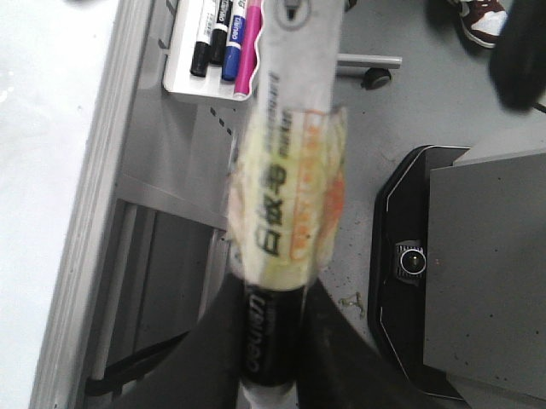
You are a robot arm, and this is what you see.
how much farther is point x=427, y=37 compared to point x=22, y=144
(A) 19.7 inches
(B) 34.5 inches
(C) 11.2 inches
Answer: (B)
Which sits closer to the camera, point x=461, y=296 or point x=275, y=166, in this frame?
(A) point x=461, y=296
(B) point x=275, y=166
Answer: (B)
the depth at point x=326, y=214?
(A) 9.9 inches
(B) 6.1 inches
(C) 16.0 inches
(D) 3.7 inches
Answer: (D)
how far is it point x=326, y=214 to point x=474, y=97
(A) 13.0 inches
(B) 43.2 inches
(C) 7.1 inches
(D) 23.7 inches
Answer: (B)
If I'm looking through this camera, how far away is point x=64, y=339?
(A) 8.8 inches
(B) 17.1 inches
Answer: (A)
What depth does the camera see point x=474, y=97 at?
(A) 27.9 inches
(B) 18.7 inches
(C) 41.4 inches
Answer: (C)
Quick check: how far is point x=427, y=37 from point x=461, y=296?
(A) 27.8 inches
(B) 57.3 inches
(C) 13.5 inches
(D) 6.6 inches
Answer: (A)
